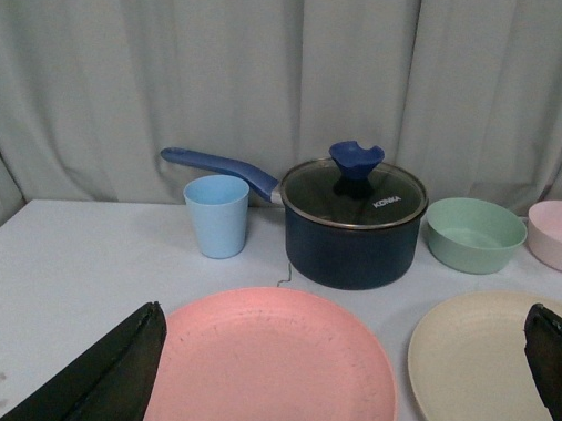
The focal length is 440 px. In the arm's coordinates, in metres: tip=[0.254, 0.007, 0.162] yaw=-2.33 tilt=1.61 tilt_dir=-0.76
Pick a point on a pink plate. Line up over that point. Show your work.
Pink plate: pixel (268, 379)
Spot straight below the gripper: below the picture
Error right in the picture ≈ -0.023 m
Error up in the picture ≈ 0.201 m
Picture right, in the arm's axes = (cos(yaw), sin(yaw)) = (cos(-2.33), sin(-2.33)) = (-0.688, -0.725)
Picture up, in the arm's axes = (-sin(yaw), cos(yaw)) = (0.725, -0.688)
Move = error right × picture right + error up × picture up = -0.023 × (-0.688, -0.725) + 0.201 × (0.725, -0.688) = (0.162, -0.122) m
Goal = tip + move = (0.254, 0.007) + (0.162, -0.122) = (0.416, -0.115) m
Distance to move = √(0.162² + (-0.122)²) = 0.203 m
Lined up before moving (within 0.02 m)? 0.203 ≥ 0.02, so no
